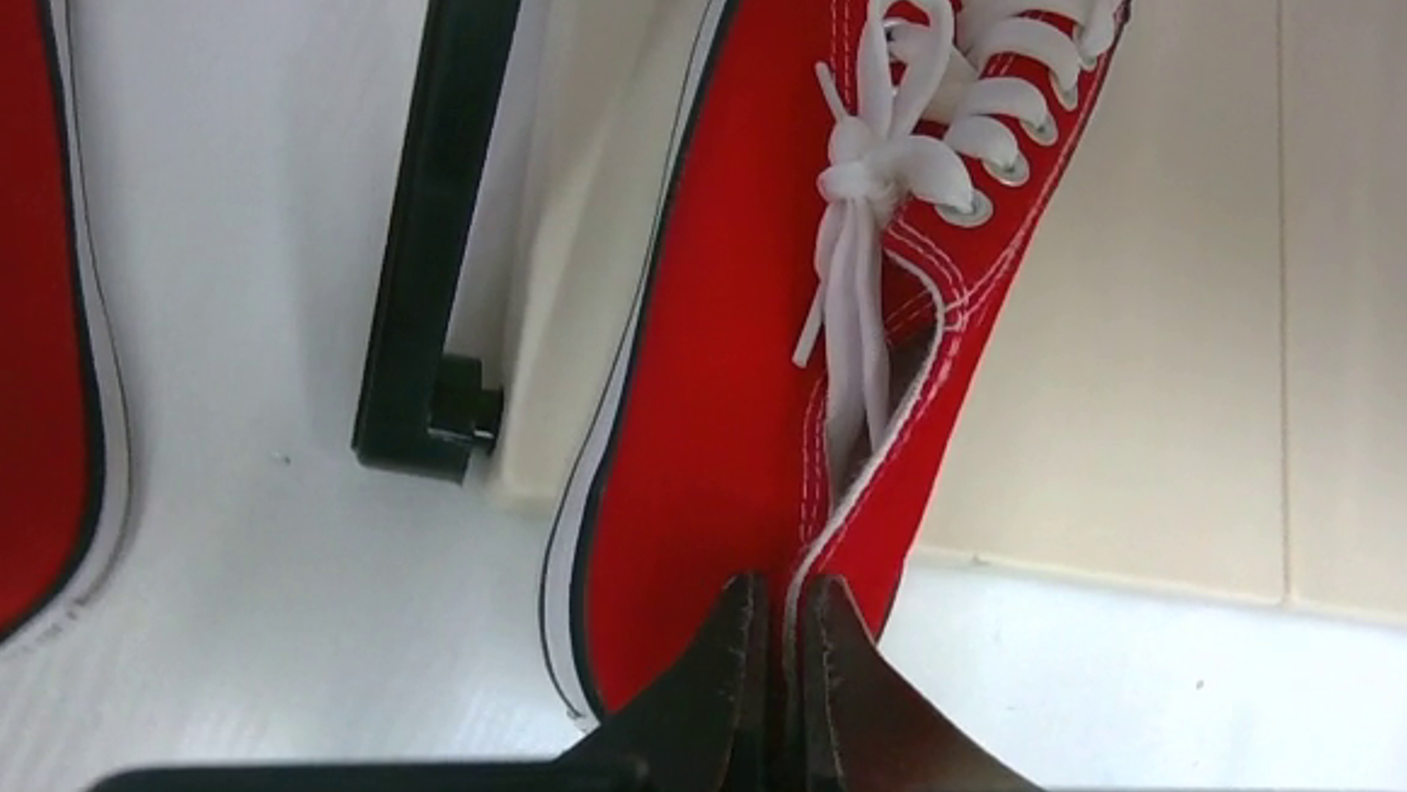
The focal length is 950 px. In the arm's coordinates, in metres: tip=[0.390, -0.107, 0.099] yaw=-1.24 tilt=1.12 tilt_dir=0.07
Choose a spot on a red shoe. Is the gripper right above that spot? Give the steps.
Red shoe: at (59, 454)
Going straight down, the gripper lands at: (629, 617)
Gap right in the picture ≈ -0.106 m
Gap up in the picture ≈ 0.024 m
Picture right, in the arm's axes = (cos(yaw), sin(yaw)) = (cos(-1.24), sin(-1.24)) = (0.325, -0.946)
Picture up, in the arm's axes = (-sin(yaw), cos(yaw)) = (0.946, 0.325)
Move = gap right × picture right + gap up × picture up = -0.106 × (0.325, -0.946) + 0.024 × (0.946, 0.325) = (-0.012, 0.108) m
New position = tip + move = (0.390, -0.107) + (-0.012, 0.108) = (0.378, 0.001) m
Distance to move = √((-0.012)² + 0.108²) = 0.109 m
Lined up (within 0.02 m)? 0.109 ≥ 0.02, so no
